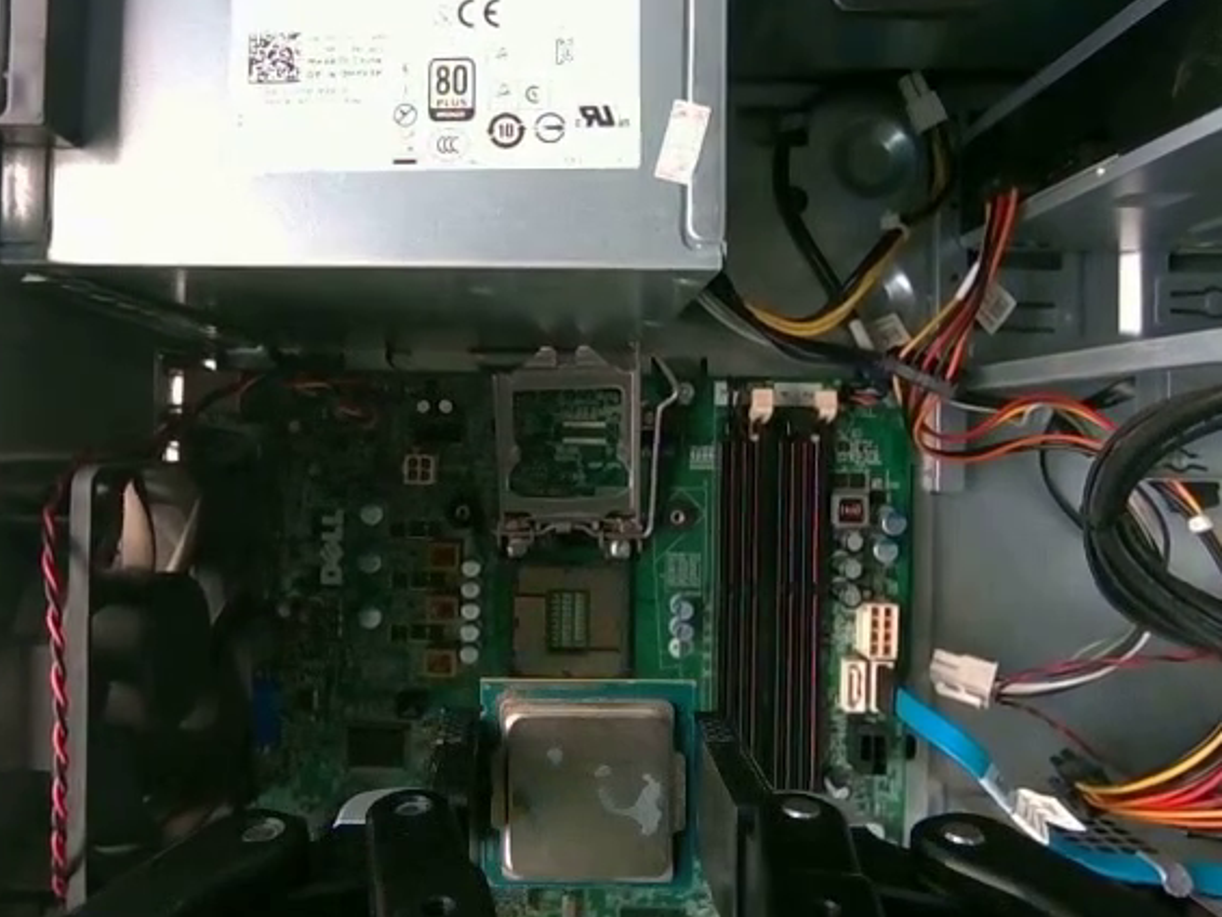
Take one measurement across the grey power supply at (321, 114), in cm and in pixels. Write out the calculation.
True size ≈ 12.0 cm
Endpoints: (89, 114), (723, 114)
Size in pixels = 723 - 89 = 634 px
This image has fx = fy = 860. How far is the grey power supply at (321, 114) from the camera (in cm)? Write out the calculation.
Distance = focal length * true size / size in pixels = 860 * 12.0 / 634 = 16.3 cm
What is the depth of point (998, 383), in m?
0.259
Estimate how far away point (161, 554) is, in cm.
22.6
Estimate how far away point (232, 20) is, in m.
0.162
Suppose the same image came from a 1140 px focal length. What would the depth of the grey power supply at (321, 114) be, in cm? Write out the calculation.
Distance = focal length * true size / size in pixels = 1140 * 12.0 / 634 = 21.6 cm
